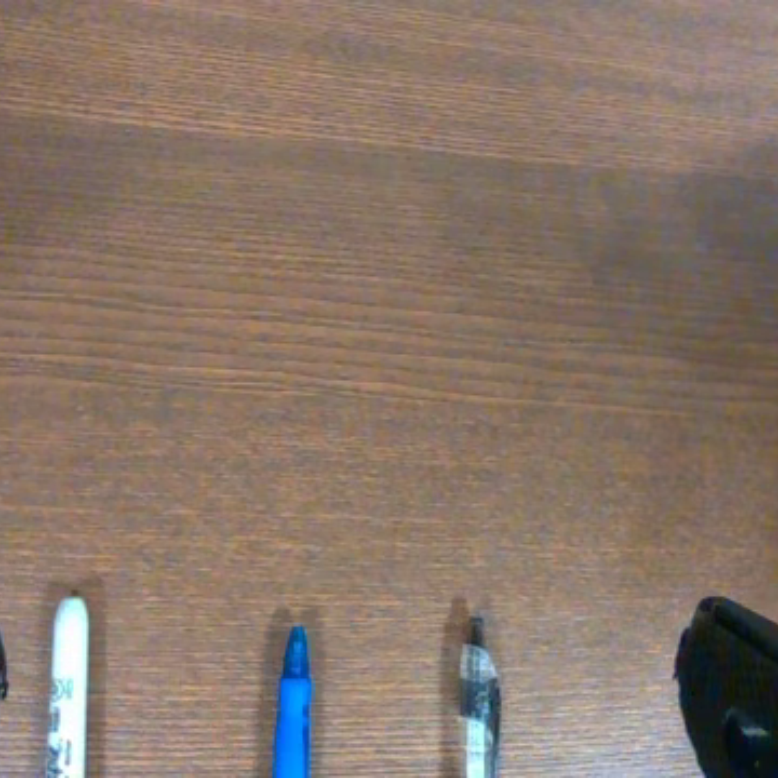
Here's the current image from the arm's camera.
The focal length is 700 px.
The separation between the fingertips and the marker seen at <65, 692> measures 17.3 cm.
The separation between the fingertips and the blue pen seen at <292, 703> measures 15.2 cm.
